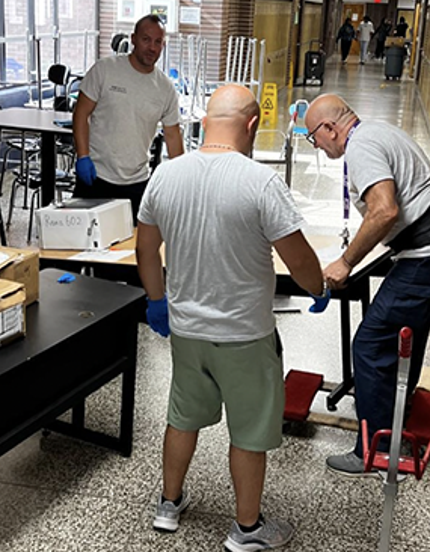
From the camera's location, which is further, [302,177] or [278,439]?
[302,177]

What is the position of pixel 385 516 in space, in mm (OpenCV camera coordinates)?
(389, 549, 1996)

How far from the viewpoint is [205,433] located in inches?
146

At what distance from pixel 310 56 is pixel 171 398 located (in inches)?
826

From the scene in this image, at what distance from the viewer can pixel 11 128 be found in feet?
18.3

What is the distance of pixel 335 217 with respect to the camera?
25.0ft

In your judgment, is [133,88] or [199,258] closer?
[199,258]

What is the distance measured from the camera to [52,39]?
39.4ft

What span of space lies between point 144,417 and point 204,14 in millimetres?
10420

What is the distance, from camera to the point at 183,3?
13.1m

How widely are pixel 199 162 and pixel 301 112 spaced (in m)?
1.90

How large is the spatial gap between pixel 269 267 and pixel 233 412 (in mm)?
469

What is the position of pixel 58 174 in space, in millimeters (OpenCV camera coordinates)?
(-1444, -937, 7980)

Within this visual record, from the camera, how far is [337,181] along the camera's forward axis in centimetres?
932

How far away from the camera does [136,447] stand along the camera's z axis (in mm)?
3528

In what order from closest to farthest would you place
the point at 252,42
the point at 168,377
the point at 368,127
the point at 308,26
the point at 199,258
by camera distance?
the point at 199,258, the point at 368,127, the point at 168,377, the point at 252,42, the point at 308,26

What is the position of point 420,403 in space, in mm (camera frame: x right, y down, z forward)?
(849, 528, 3621)

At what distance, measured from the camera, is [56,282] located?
3.38 metres

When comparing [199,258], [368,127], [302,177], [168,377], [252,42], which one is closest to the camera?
[199,258]

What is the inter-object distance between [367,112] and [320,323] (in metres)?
11.9

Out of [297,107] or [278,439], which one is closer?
[278,439]

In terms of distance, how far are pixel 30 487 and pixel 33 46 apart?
362 inches

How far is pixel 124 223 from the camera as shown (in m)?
4.03
